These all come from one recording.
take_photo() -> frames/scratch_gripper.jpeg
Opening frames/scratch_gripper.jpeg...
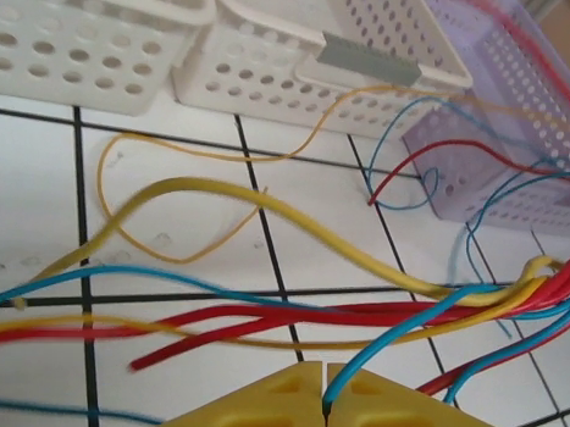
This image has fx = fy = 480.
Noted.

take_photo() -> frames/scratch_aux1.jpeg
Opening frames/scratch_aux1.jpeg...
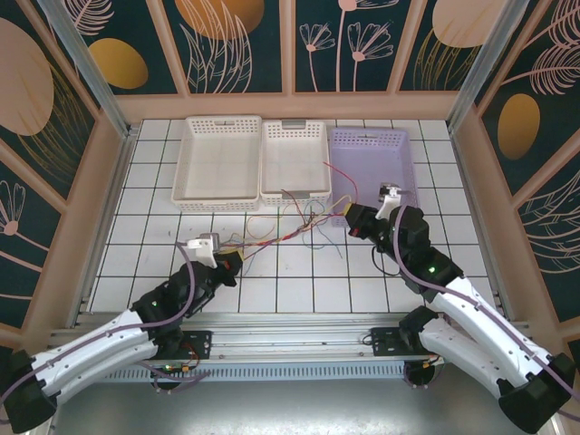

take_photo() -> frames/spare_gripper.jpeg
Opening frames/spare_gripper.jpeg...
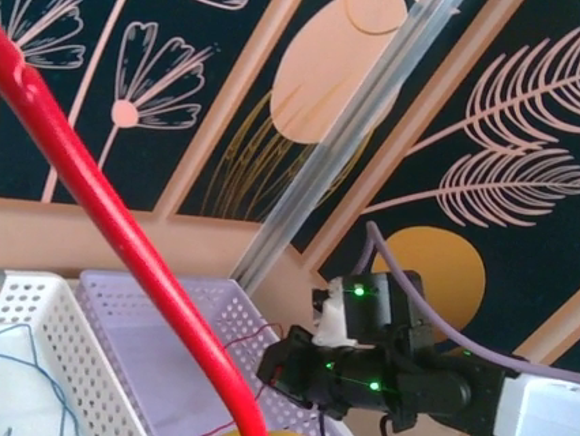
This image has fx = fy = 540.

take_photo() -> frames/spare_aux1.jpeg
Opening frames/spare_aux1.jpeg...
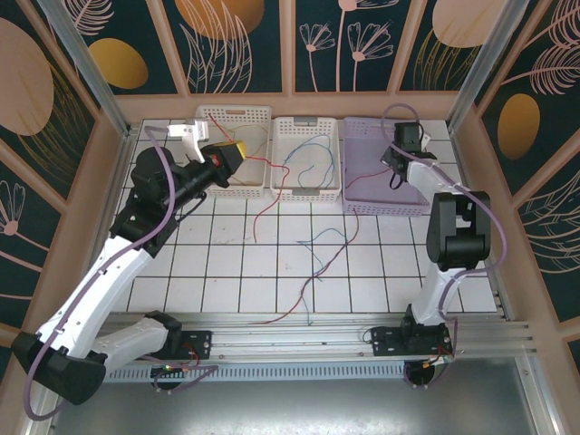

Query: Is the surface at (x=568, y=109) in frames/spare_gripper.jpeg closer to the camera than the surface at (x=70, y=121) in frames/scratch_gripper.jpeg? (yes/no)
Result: no
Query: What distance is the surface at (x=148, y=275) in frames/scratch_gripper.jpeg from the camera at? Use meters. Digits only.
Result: 0.231
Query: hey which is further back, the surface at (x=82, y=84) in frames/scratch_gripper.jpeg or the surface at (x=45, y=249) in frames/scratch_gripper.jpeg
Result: surface at (x=82, y=84) in frames/scratch_gripper.jpeg
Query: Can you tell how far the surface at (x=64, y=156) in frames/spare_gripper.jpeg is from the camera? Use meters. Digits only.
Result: 0.053
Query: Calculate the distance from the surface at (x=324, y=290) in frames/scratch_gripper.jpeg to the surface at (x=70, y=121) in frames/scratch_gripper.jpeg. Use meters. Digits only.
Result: 0.165
